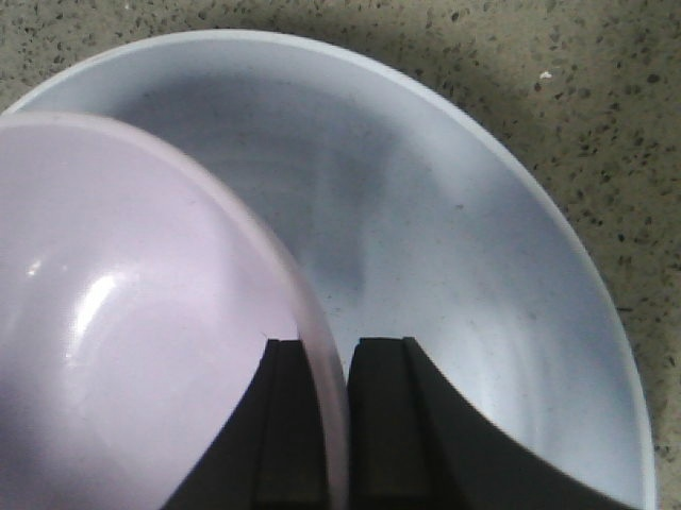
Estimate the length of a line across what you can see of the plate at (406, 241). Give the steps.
Actual span ≈ 15.9 cm
Edges: (144, 40), (649, 428)
Apparent span = √((649 - 144)² + (428 - 40)²) = 637 px
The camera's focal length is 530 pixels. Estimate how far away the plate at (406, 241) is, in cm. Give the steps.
Distance = focal length × actual span / apparent span = 530 × 15.9 / 637 = 13.2 cm
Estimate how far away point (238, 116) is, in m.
0.160
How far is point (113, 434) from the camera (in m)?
0.162
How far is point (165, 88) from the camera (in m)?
0.157
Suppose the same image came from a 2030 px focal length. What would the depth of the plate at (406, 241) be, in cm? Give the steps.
Distance = focal length × actual span / apparent span = 2030 × 15.9 / 637 = 50.7 cm
